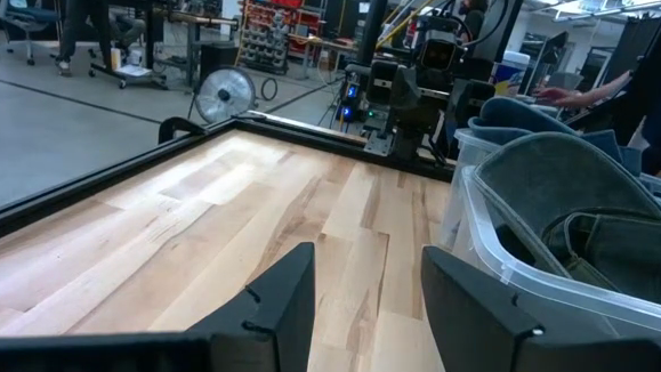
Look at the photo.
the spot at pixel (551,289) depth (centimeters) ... 20.1
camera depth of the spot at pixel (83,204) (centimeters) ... 49.3
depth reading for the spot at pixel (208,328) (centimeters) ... 6.1
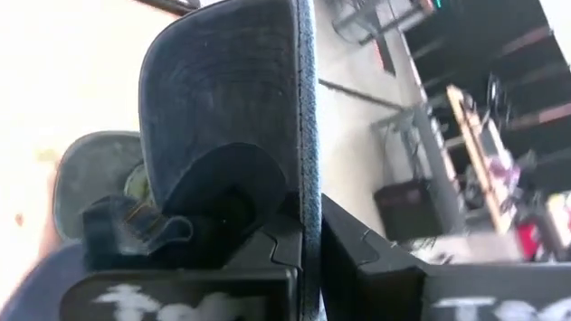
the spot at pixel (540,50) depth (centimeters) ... 309.6
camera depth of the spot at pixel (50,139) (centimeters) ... 37.1
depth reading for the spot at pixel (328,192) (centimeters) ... 225.8
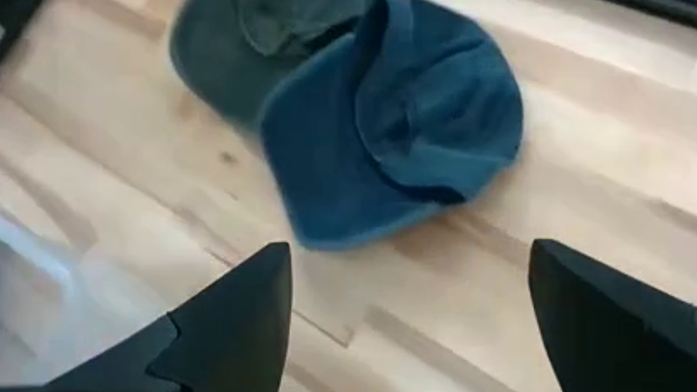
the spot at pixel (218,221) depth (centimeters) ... 52.6
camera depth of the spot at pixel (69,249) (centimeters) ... 57.6
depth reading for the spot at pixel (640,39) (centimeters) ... 43.7
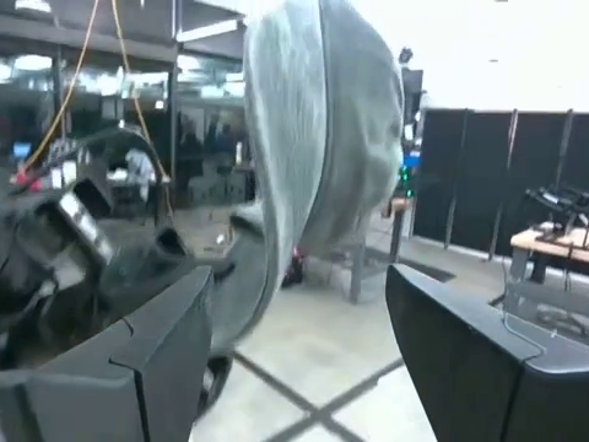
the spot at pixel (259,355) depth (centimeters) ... 272.3
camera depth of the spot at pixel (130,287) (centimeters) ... 23.9
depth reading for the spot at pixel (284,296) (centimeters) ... 370.3
